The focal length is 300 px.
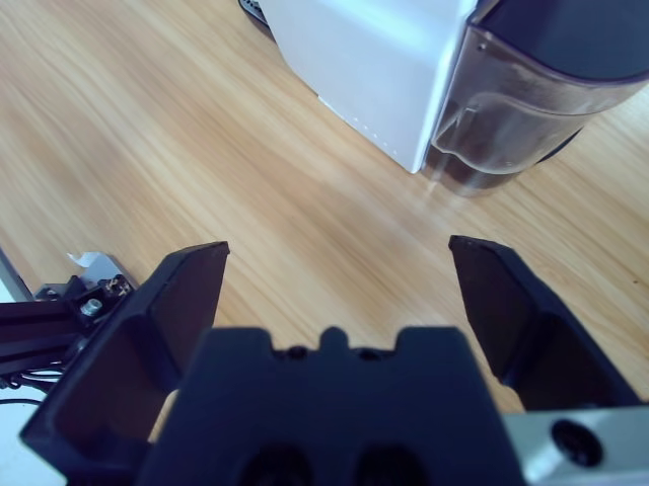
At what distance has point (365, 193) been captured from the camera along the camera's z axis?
289 millimetres

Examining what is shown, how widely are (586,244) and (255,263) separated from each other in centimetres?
29.8

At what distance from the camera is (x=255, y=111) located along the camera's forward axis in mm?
314

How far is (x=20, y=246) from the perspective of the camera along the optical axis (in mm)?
350

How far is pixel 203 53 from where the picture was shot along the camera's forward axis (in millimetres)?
330

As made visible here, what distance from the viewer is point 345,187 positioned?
0.292 meters

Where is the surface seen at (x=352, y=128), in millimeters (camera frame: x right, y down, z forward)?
(19, -128, 297)

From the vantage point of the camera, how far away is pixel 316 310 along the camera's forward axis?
287 millimetres

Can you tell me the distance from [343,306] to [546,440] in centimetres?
23.9

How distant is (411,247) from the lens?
0.911 feet

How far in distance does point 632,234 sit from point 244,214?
0.348 meters

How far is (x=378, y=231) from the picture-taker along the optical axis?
28.4cm

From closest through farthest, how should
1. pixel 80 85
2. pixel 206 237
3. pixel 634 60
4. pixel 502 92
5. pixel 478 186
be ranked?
pixel 634 60, pixel 502 92, pixel 478 186, pixel 206 237, pixel 80 85

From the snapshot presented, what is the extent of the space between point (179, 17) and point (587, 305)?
510mm

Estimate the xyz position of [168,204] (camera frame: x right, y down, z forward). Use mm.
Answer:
(-175, -57, 321)

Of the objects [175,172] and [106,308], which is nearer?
[106,308]

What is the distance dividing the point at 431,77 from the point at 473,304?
4.51 inches

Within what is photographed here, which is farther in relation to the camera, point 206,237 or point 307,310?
point 206,237

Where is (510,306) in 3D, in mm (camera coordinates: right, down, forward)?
(52, 15, 89)

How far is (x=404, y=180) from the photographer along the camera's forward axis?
0.931 ft

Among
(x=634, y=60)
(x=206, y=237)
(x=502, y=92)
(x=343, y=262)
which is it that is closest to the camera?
(x=634, y=60)

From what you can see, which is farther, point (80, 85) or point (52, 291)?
point (80, 85)

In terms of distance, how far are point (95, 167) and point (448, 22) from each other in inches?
15.20
